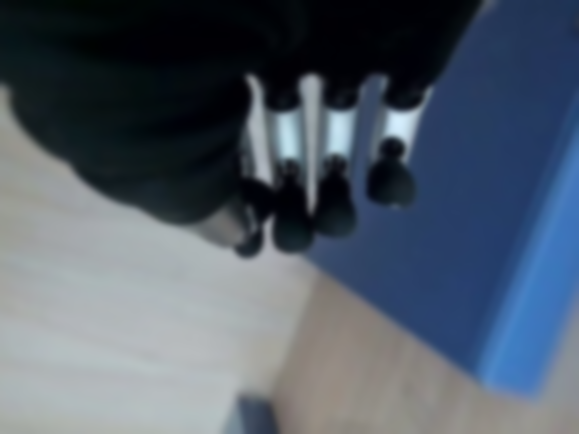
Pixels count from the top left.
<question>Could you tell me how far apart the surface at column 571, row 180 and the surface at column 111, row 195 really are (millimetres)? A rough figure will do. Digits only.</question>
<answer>201</answer>
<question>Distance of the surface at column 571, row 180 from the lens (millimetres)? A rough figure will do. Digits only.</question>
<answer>153</answer>
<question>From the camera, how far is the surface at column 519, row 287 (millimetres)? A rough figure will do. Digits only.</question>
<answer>158</answer>
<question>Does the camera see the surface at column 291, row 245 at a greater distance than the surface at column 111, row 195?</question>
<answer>Yes</answer>
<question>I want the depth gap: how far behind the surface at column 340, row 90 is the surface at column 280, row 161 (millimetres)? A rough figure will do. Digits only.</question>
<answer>24</answer>
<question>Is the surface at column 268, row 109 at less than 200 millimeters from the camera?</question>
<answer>Yes</answer>
